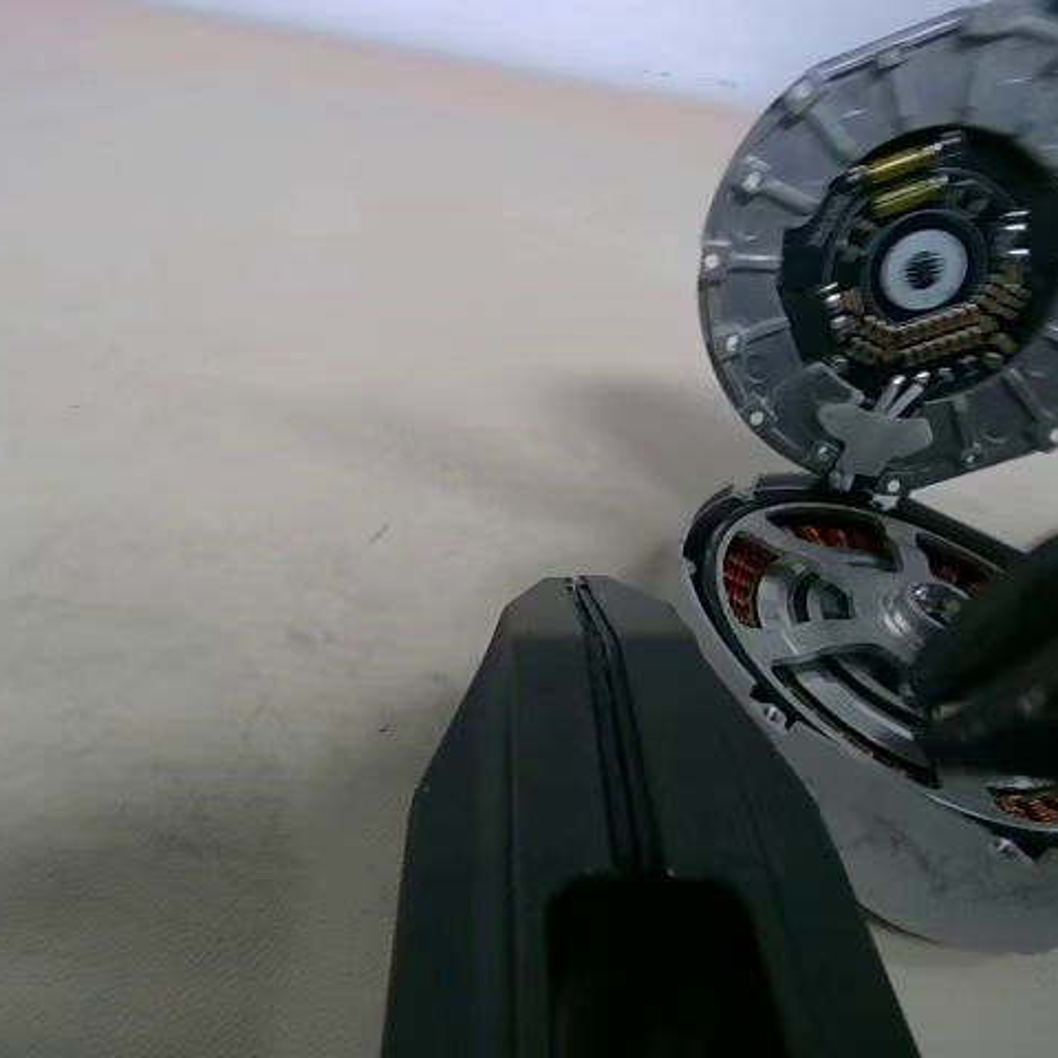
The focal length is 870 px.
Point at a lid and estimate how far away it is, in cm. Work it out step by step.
Position in the image: (946, 230)
Edge pixels: (883, 41), (1010, 456)
Apparent size = √((1010 − 883)² + (456 − 41)²) = 434 px
Real size ≈ 7.8 cm
Depth = focal length × real size ÷ apparent size = 870 × 7.8 ÷ 434 = 15.6 cm
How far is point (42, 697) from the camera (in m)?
0.135
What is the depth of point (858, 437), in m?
0.164
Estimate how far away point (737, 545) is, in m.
0.152
